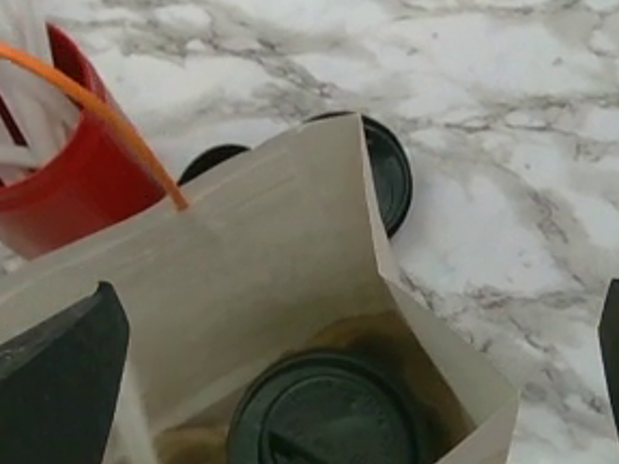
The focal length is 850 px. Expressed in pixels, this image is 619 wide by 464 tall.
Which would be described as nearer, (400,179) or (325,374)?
(325,374)

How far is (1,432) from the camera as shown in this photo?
0.11 metres

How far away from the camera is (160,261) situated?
310 millimetres

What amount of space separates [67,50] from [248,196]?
0.21 m

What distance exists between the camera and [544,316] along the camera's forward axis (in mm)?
518

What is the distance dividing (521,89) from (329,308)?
25.2 centimetres

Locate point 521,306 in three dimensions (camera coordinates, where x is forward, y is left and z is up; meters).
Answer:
(0.522, -0.133, -0.046)

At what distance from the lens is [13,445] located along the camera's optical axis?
4.35 inches

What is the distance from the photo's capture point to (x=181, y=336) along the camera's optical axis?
0.37m

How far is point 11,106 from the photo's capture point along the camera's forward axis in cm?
47.4

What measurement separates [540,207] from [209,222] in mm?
304

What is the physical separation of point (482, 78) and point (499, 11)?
58 millimetres

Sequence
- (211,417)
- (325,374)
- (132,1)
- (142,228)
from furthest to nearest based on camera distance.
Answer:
(132,1) > (211,417) > (325,374) > (142,228)

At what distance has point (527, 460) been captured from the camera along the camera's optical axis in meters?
0.49

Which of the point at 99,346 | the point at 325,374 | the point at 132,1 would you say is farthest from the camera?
the point at 132,1

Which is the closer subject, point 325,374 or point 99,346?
point 99,346

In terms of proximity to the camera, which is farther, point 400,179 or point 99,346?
point 400,179

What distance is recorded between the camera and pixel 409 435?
36.5cm

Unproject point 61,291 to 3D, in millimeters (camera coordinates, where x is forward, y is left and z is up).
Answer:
(292, 82, -19)

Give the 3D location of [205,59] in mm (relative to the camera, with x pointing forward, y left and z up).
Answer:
(617, 74, 125)

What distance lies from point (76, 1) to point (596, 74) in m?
0.39

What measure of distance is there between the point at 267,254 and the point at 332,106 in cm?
26.8

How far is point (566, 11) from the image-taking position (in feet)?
1.95
